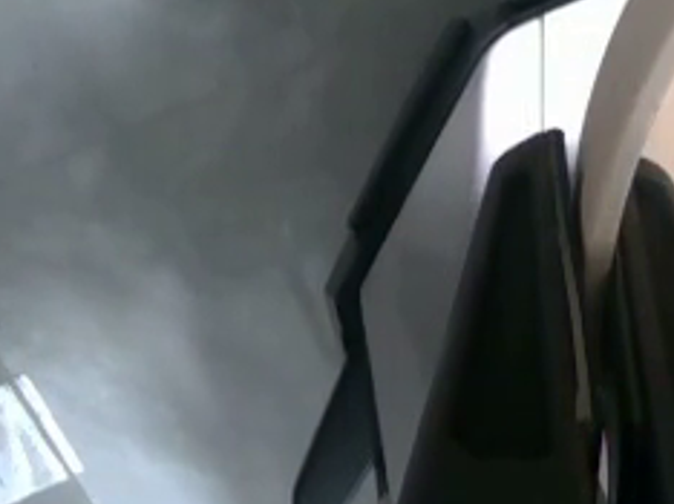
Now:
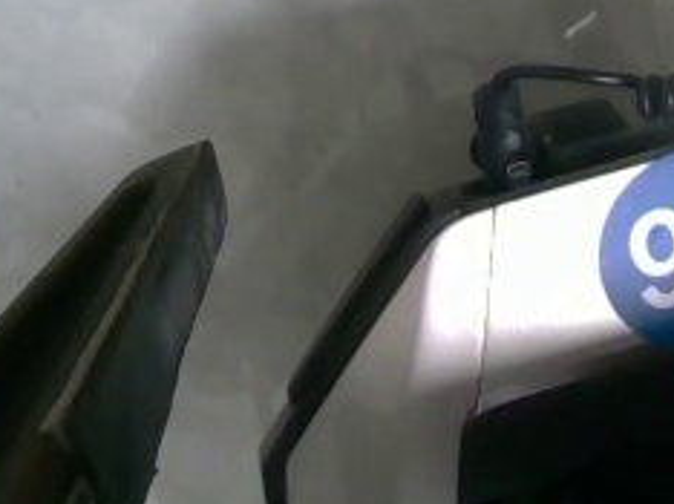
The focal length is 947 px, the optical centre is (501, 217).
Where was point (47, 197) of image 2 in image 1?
[65, 77]
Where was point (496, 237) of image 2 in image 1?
[545, 43]
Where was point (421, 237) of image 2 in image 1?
[472, 53]
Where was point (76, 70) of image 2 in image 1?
out of view
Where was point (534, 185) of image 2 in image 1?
out of view
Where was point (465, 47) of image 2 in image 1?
out of view
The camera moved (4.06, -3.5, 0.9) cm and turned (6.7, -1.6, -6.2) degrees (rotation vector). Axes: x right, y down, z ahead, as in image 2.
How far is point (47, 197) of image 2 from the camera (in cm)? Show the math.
Match in image 1: (65, 77)
Lens distortion: small
With the camera's turn undone = (65, 77) rotated by (-6.7, 1.6, 6.2) degrees = (113, 146)
Disparity in x = 113 − 47 = 66 px
Pixels from centre = 113 − 501 = -388 px
Depth = (focal length × move right − pixels from centre × move ahead) / disparity = (947 × 4.06 − (-388) × 0.9) / 66 = (3844.82 − (-349.2)) / 66 = 4194.02 / 66 = 63.5 cm
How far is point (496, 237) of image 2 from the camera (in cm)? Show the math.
Match in image 1: (545, 43)
Lens distortion: small
With the camera's turn undone = (545, 43) rotated by (-6.7, 1.6, 6.2) degrees = (583, 162)
Disparity in x = 583 − 496 = 87 px
Pixels from centre = 583 − 501 = 82 px
Depth = (focal length × move right − pixels from centre × move ahead) / disparity = (947 × 4.06 − 82 × 0.9) / 87 = (3844.82 − 73.8) / 87 = 3771.02 / 87 = 43.3 cm
